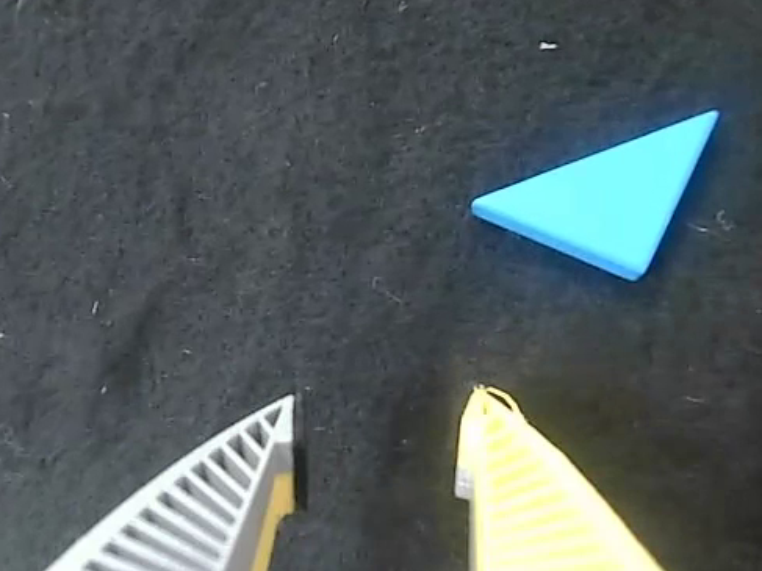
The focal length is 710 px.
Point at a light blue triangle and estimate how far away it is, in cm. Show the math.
Location: (601, 197)
Edge pixels: (592, 155), (639, 280)
Span in the image = sqrt((639 - 592)^2 + (280 - 155)^2) = 134 px
Real span ≈ 2.5 cm
Distance from the camera = focal length * real span / span in the image = 710 * 2.5 / 134 = 13.2 cm
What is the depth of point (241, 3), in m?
0.164
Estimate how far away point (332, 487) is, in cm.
14.1
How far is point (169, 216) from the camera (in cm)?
15.9
